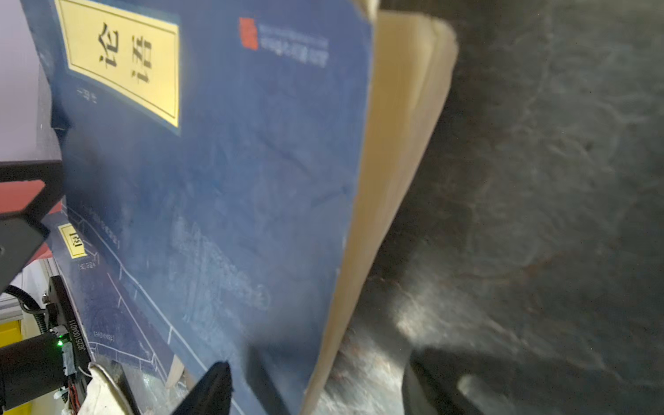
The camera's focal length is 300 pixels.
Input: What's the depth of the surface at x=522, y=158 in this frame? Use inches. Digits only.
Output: 3.1
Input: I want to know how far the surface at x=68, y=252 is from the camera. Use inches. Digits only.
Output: 10.1
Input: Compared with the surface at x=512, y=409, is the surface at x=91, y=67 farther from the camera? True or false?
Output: true
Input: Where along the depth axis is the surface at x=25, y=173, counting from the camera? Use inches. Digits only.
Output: 6.3
